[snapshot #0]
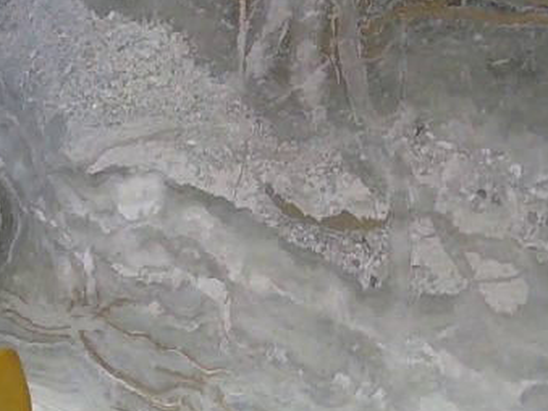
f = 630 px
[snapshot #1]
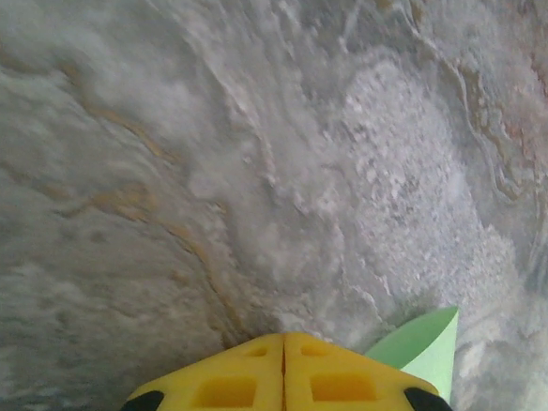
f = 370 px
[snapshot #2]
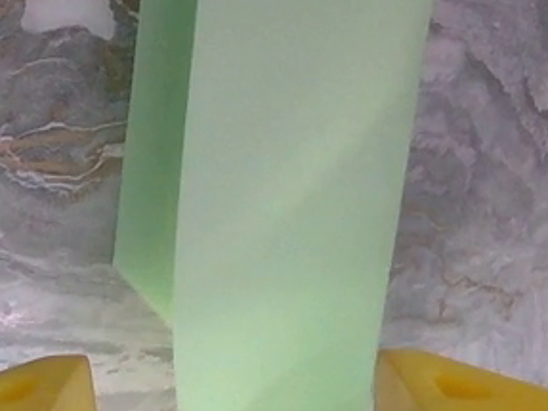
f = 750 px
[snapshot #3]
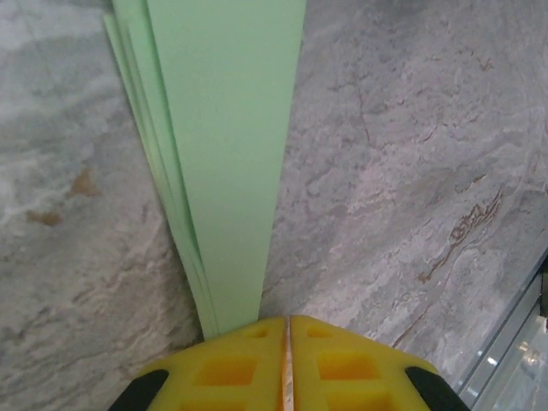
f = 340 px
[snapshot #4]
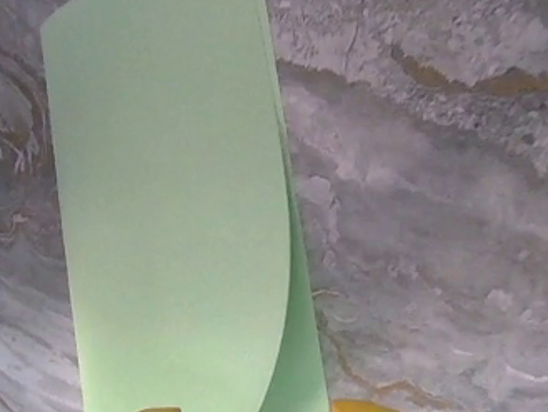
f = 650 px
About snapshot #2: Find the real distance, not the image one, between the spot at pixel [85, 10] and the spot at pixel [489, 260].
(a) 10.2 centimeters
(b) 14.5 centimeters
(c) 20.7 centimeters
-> (c)
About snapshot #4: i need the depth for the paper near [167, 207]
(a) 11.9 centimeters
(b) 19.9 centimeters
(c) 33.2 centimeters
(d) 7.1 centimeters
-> (b)
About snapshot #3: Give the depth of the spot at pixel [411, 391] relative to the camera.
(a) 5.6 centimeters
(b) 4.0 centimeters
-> (a)
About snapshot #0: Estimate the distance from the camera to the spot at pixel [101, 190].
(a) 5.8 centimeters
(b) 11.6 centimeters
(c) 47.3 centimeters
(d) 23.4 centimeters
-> (d)
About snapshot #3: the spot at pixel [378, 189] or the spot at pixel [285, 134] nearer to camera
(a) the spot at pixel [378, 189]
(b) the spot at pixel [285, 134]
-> (b)
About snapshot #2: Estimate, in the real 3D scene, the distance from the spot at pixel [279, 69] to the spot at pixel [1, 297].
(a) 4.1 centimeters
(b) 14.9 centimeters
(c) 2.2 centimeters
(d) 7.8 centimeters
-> (d)
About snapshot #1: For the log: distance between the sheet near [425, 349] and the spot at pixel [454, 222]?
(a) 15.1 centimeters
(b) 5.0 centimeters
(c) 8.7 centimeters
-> (b)
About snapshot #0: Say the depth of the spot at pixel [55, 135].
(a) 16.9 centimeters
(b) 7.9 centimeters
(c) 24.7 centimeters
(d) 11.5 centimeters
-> (c)
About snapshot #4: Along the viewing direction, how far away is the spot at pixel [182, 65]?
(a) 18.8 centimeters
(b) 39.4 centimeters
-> (a)
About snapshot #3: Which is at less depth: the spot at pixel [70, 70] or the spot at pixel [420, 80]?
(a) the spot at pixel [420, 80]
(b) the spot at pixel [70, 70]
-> (b)
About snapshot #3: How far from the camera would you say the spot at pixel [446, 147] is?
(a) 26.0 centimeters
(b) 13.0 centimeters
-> (b)
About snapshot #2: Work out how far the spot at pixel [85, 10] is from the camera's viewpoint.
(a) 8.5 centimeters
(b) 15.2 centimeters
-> (b)
